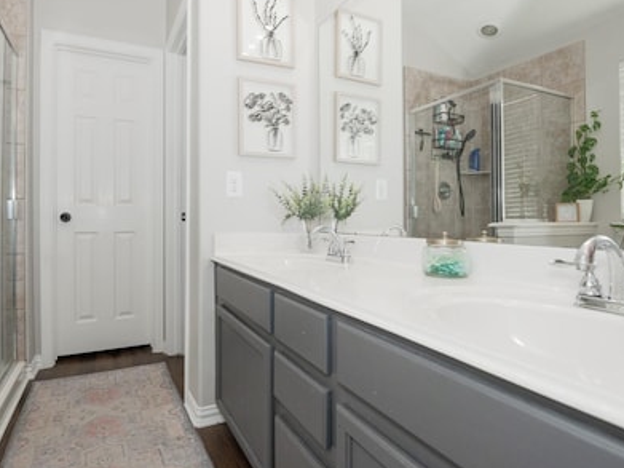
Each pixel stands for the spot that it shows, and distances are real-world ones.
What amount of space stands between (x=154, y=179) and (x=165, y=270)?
2.19ft

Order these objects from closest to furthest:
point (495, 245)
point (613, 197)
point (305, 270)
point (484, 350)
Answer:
point (484, 350)
point (613, 197)
point (495, 245)
point (305, 270)

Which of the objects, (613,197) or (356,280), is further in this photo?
(356,280)

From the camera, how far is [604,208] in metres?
0.98

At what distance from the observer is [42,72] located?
2387 millimetres

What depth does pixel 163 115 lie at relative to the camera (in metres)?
2.74

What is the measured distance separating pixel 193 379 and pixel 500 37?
74.5 inches

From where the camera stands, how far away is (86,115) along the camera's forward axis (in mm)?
2567

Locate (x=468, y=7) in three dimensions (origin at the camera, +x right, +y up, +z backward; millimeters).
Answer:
(507, 752, -1337)

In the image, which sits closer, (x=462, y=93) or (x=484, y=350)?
(x=484, y=350)

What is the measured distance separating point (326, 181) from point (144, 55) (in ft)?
5.84

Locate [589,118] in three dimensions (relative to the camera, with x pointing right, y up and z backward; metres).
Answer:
(0.65, 0.28, -1.00)

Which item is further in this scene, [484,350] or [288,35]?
[288,35]

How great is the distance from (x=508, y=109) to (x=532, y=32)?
0.67 ft

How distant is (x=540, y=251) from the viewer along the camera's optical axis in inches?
43.3

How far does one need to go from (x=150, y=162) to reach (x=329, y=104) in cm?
150

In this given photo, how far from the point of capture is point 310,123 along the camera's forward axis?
209cm

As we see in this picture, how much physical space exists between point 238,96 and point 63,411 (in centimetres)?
180

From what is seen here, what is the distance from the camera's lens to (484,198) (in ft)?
4.22

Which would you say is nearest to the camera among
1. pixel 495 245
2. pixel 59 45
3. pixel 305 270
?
pixel 495 245

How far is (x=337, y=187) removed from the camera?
1924 millimetres

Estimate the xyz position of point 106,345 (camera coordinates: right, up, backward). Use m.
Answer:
(-1.48, -0.79, -2.74)

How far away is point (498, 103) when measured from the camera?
1.21 meters
